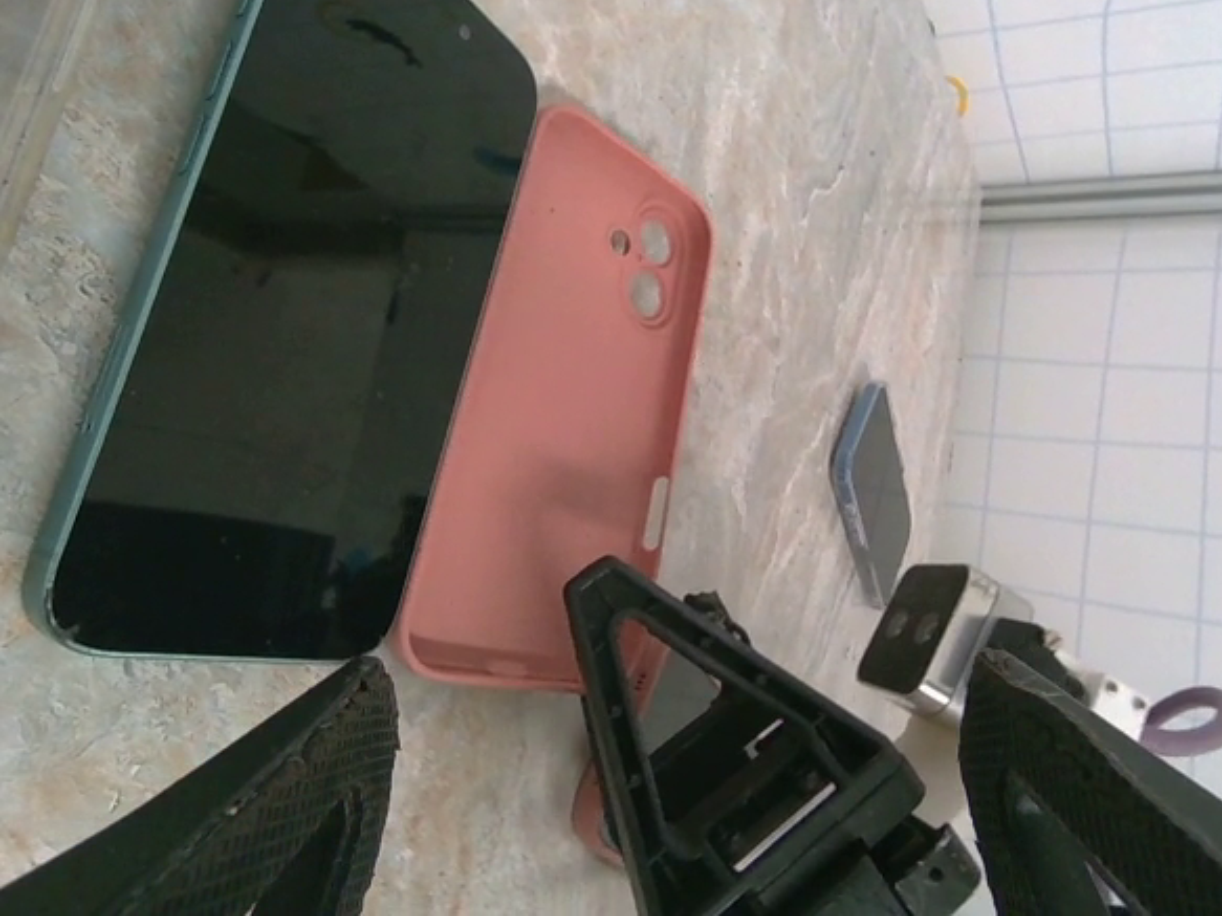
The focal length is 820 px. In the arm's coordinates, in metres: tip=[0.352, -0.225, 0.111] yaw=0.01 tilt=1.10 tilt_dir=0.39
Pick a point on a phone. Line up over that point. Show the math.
Phone: pixel (235, 516)
Spot straight below the gripper: (197, 573)
Error right in the picture ~ 0.008 m
Error up in the picture ~ 0.008 m
Picture right, in the arm's axes = (cos(yaw), sin(yaw)) = (cos(0.01), sin(0.01)) = (1.000, 0.010)
Picture up, in the arm's axes = (-sin(yaw), cos(yaw)) = (-0.010, 1.000)
Move = error right * picture right + error up * picture up = 0.008 * (1.000, 0.010) + 0.008 * (-0.010, 1.000) = (0.008, 0.008) m
Goal = tip + move = (0.352, -0.225) + (0.008, 0.008) = (0.360, -0.217) m
Length of the move = sqrt(0.008**2 + 0.008**2) = 0.011 m
Lined up before the move (within 0.02 m)? 0.011 < 0.02, so yes
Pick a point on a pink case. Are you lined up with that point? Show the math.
Pink case: pixel (556, 464)
Spot straight below the gripper: (197, 573)
Error right in the picture ~ 0.103 m
Error up in the picture ~ 0.000 m
Picture right, in the arm's axes = (cos(yaw), sin(yaw)) = (cos(0.01), sin(0.01)) = (1.000, 0.010)
Picture up, in the arm's axes = (-sin(yaw), cos(yaw)) = (-0.010, 1.000)
Move = error right * picture right + error up * picture up = 0.103 * (1.000, 0.010) + 0.000 * (-0.010, 1.000) = (0.103, 0.001) m
Goal = tip + move = (0.352, -0.225) + (0.103, 0.001) = (0.455, -0.224) m
Length of the move = sqrt(0.103**2 + 0.001**2) = 0.103 m
Lined up (within 0.02 m)? 0.103 >= 0.02, so no
